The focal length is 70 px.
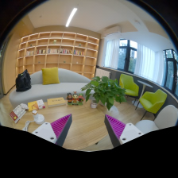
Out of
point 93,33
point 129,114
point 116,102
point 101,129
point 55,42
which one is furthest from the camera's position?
point 93,33

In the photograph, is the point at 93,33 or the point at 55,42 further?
the point at 93,33

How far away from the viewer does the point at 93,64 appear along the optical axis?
10.832 ft

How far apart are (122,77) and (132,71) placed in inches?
37.49

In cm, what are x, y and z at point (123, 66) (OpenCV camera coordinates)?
(154.3, -100.1, 273.1)

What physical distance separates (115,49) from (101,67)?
1113 millimetres

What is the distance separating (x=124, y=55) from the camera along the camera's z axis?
2562 millimetres

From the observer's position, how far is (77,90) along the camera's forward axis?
1.239 metres

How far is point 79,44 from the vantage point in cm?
260.8

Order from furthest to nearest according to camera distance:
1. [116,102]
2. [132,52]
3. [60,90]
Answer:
[132,52] → [116,102] → [60,90]

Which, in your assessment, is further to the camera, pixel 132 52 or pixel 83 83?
pixel 132 52

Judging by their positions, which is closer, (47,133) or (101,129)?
(47,133)

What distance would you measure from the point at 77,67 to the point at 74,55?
0.639 metres

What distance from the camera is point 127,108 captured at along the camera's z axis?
1652 millimetres

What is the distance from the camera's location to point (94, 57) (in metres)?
3.111

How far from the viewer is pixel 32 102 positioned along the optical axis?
0.558 meters

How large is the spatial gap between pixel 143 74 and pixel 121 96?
2.387m

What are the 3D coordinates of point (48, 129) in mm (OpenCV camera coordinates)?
(-59, 61, 75)

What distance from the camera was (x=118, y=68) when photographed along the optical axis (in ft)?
9.656

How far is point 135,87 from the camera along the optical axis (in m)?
1.879

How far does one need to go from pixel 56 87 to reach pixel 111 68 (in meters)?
2.258

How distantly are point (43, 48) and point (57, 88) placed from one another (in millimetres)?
2279

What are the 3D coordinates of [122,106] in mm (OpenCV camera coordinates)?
(949, 490, 1758)
